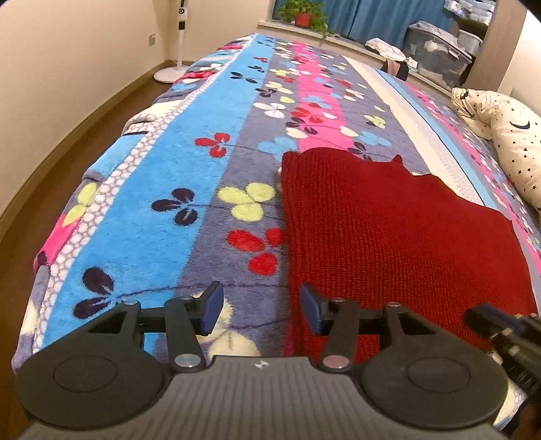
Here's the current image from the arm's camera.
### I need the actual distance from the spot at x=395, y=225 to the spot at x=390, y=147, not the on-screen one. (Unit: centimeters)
31.9 cm.

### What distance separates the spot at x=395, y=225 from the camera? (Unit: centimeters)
26.8 cm.

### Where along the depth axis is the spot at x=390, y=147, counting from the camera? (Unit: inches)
19.6 in.

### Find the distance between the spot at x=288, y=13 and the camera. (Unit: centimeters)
154.7 cm.

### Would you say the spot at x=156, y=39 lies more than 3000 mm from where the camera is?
No.

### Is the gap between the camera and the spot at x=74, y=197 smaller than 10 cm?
No.

